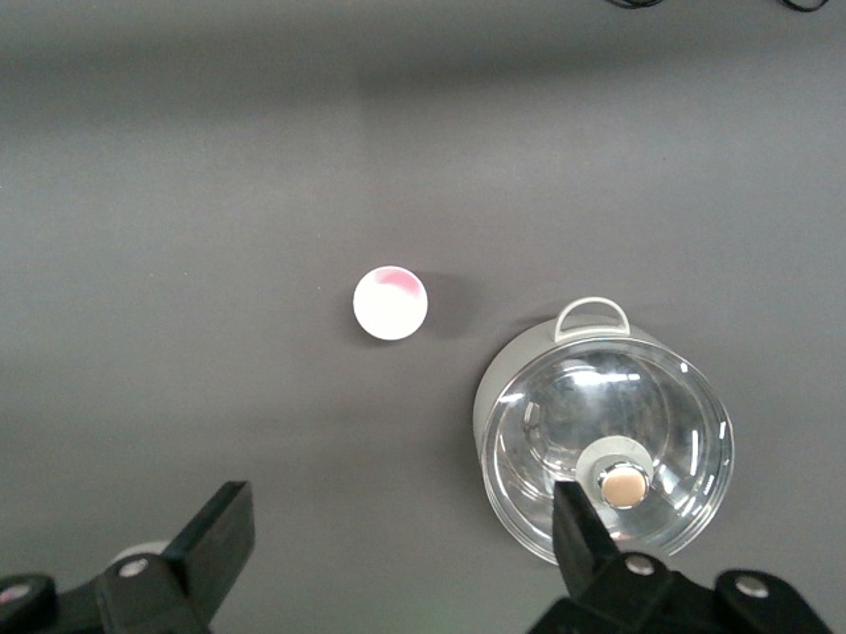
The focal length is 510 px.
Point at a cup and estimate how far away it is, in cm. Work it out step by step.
Location: (390, 303)
Edges: (390, 266), (390, 341)
Size in the image = 341 - 266 = 75 px
Actual size ≈ 8.4 cm
Depth = focal length · actual size / size in the image = 510 · 8.4 / 75 = 57.1 cm
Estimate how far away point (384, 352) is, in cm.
61.5
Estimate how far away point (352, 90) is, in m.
0.58
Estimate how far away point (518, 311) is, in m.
0.60
